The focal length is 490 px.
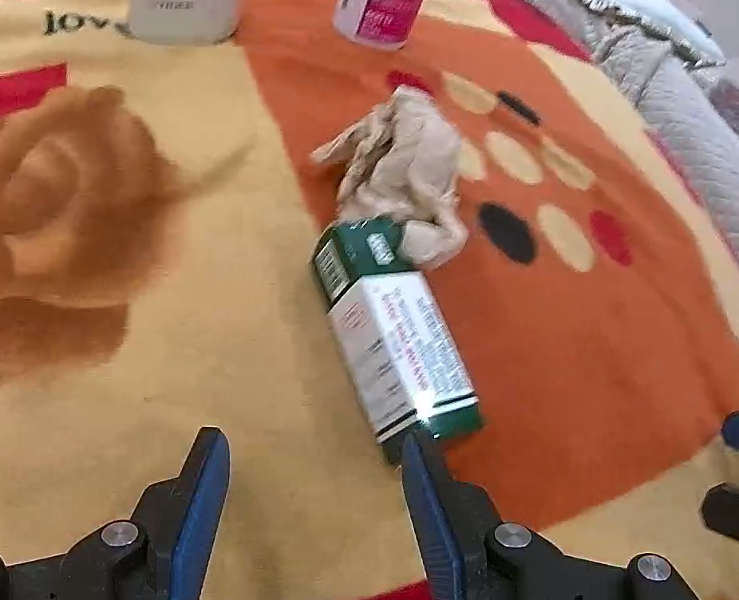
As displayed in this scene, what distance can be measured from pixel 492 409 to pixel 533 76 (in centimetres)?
27.9

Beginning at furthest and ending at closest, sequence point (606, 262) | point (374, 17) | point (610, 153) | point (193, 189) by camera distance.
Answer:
point (610, 153) → point (374, 17) → point (606, 262) → point (193, 189)

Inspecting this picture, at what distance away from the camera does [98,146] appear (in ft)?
0.548

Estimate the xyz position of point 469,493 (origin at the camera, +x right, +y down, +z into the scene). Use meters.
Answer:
(0.021, 0.039, 0.094)

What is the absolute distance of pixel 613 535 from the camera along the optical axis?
0.155 m

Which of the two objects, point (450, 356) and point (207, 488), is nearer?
point (207, 488)

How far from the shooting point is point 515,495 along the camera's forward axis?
152 millimetres

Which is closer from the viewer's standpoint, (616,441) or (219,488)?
(219,488)

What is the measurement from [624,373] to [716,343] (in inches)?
3.98

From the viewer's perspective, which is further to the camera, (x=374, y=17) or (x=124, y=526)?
(x=374, y=17)

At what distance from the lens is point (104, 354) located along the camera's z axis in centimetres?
12.9

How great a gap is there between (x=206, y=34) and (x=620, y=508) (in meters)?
0.289

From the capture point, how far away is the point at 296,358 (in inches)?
5.91

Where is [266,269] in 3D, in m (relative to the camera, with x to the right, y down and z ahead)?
(-0.035, -0.011, 0.163)

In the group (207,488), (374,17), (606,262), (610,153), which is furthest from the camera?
(610,153)

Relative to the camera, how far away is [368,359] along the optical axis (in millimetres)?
143

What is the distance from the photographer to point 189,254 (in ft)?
0.512

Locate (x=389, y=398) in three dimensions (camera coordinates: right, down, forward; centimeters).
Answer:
(0.6, 2.8, 13.8)

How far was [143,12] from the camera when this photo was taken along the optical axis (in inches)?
7.85

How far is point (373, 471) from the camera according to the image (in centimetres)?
14.0

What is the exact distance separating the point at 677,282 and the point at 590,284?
8.4cm

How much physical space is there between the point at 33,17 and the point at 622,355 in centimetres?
35.2

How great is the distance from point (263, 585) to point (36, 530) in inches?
2.50
